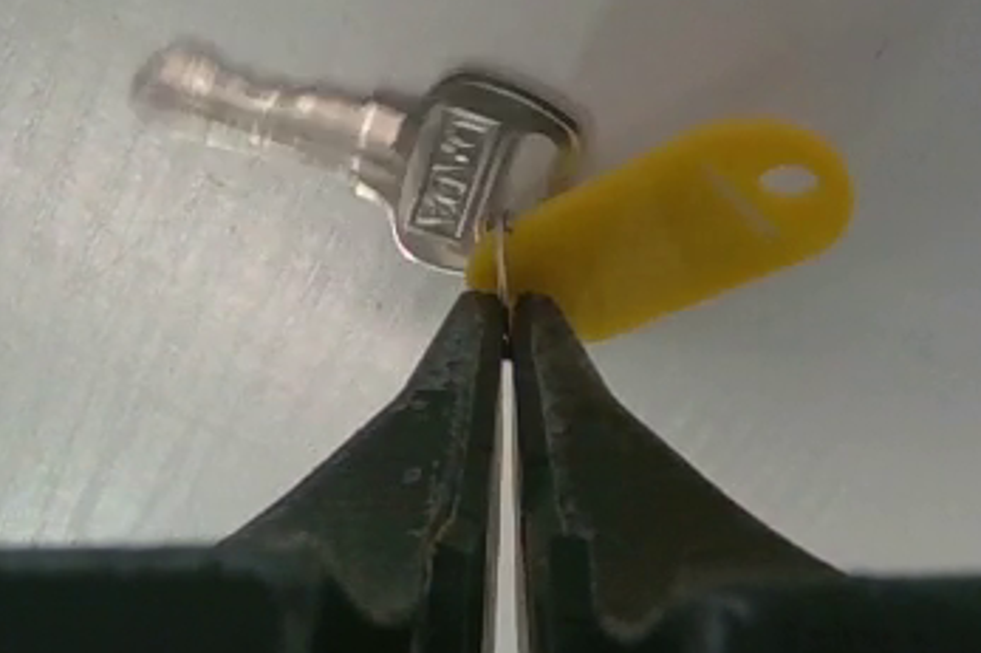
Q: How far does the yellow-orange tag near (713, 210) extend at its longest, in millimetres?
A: It measures roughly 42 millimetres.
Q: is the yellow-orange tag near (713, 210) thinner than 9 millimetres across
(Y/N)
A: N
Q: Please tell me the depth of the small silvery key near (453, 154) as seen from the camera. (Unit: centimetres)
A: 14.6 centimetres from the camera.
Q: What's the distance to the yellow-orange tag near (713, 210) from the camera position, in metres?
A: That's 0.143 metres.
